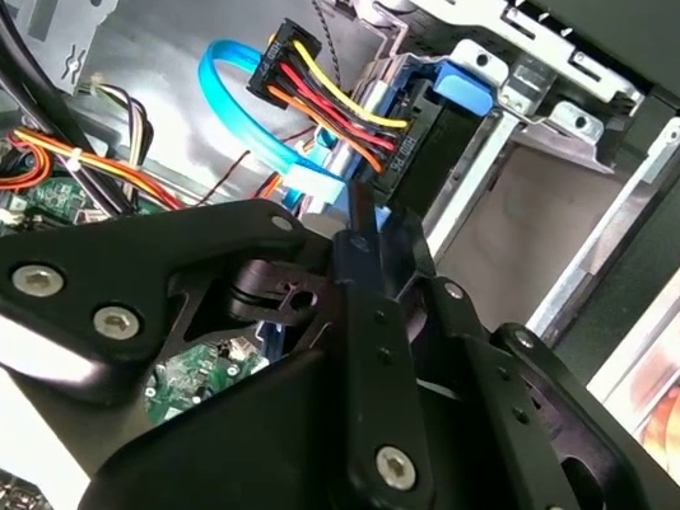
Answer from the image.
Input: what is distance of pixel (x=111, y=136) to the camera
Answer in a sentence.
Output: In this image, the depth of pixel (x=111, y=136) is roughly 30.2 cm.
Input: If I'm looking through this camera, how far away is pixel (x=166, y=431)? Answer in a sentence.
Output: Pixel (x=166, y=431) has a depth from the camera of 6.5 cm.
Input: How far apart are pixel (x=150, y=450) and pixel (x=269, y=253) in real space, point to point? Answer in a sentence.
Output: The direct distance between pixel (x=150, y=450) and pixel (x=269, y=253) works out to 5.1 cm.
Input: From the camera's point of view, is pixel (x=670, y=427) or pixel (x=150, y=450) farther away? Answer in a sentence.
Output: Checking pixel (x=150, y=450) against pixel (x=670, y=427), the farther from the camera turns out to be pixel (x=670, y=427).
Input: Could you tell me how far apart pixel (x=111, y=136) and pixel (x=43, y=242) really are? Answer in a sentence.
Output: Pixel (x=111, y=136) and pixel (x=43, y=242) sit about 25.5 cm from each other.
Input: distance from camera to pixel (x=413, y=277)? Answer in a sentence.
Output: Pixel (x=413, y=277) has a depth from the camera of 12.6 cm.
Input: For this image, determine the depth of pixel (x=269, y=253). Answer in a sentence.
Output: Pixel (x=269, y=253) appears at a camera distance of 10.6 cm.
